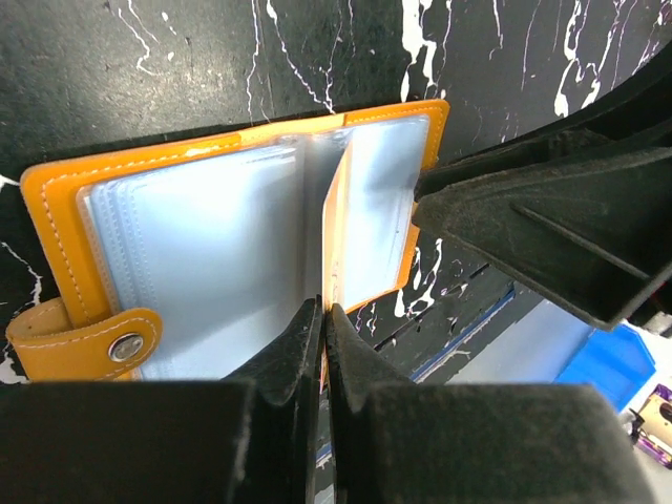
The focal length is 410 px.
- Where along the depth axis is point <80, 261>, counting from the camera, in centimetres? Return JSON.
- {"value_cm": 11.0}
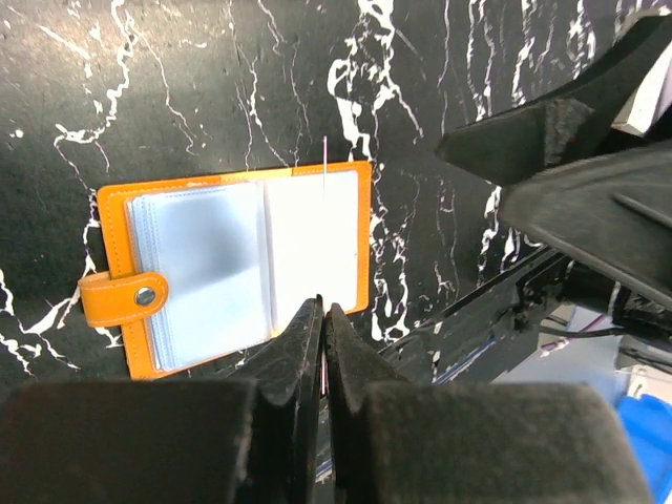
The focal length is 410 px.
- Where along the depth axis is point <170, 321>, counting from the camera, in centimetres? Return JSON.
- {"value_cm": 20.8}
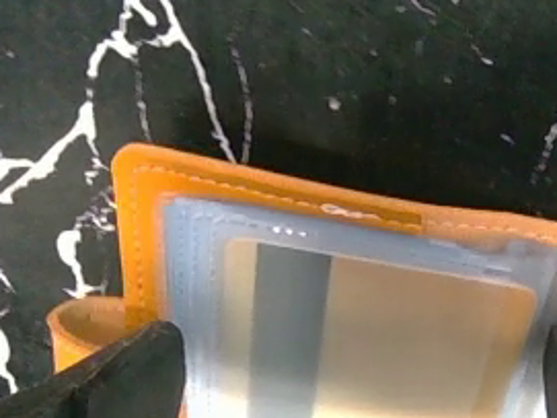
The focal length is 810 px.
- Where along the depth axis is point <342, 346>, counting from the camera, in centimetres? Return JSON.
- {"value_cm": 14.7}
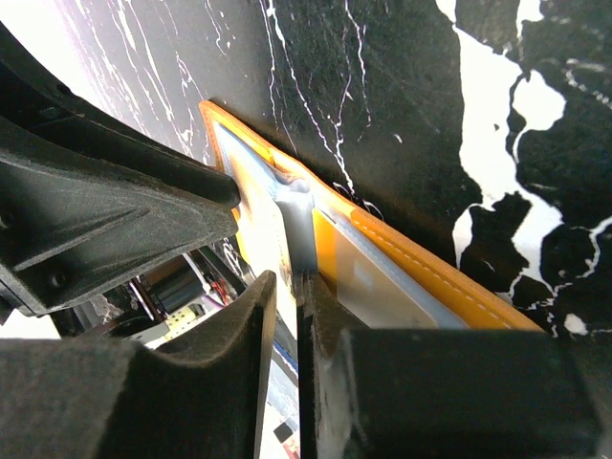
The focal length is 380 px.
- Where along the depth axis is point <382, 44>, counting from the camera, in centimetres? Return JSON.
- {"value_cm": 7.4}
